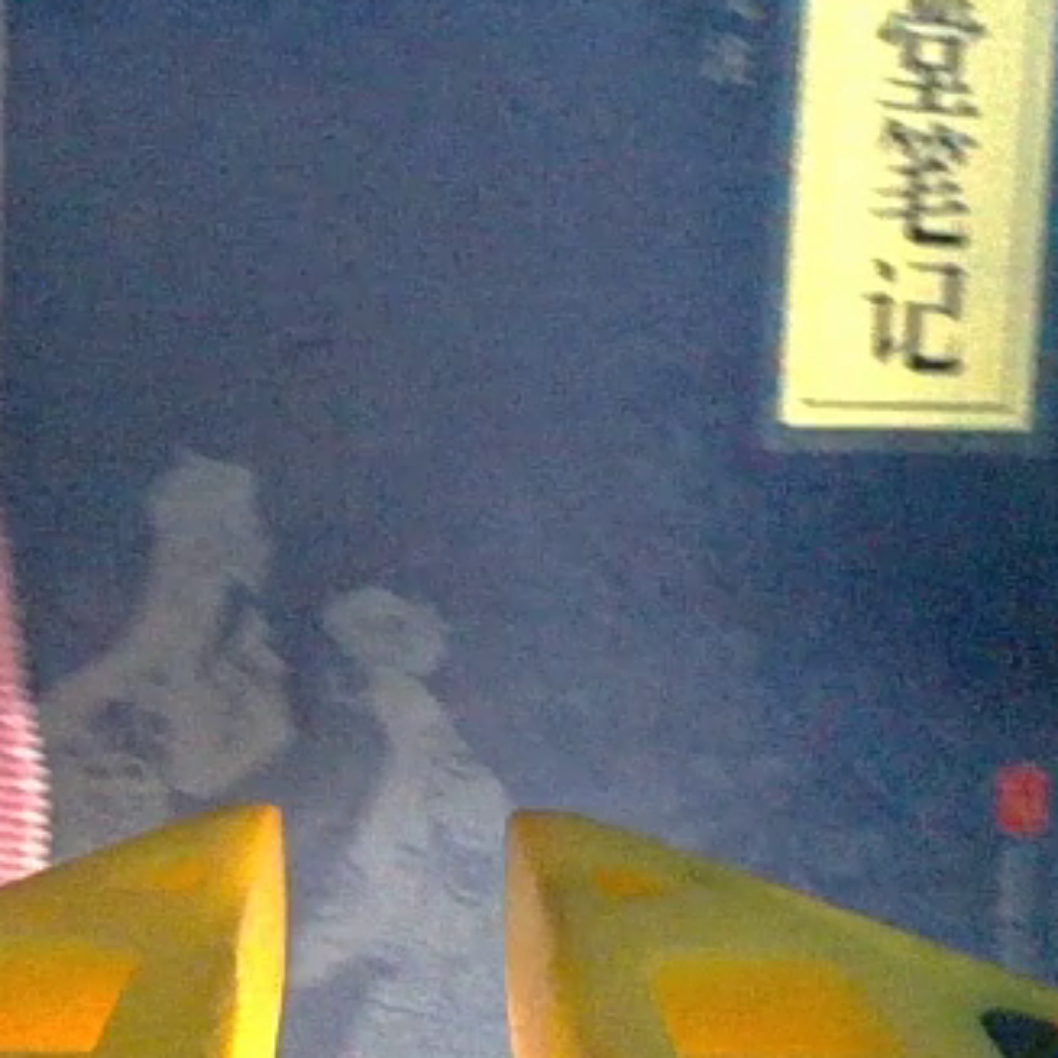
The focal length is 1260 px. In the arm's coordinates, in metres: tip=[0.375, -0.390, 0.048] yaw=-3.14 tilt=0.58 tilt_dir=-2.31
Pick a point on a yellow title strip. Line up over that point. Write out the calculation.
Yellow title strip: pixel (926, 63)
Where the gripper would land: (291, 781)
Gap right in the picture ~ 0.066 m
Gap up in the picture ~ 0.068 m
Picture right, in the arm's axes = (cos(yaw), sin(yaw)) = (cos(-3.14), sin(-3.14)) = (-1.000, -0.002)
Picture up, in the arm's axes = (-sin(yaw), cos(yaw)) = (0.002, -1.000)
Move = gap right * picture right + gap up * picture up = 0.066 * (-1.000, -0.002) + 0.068 * (0.002, -1.000) = (-0.066, -0.068) m
Goal = tip + move = (0.375, -0.390) + (-0.066, -0.068) = (0.309, -0.458) m
Length of the move = sqrt((-0.066)**2 + (-0.068)**2) = 0.095 m
Lined up already (within 0.02 m)? 0.095 >= 0.02, so no
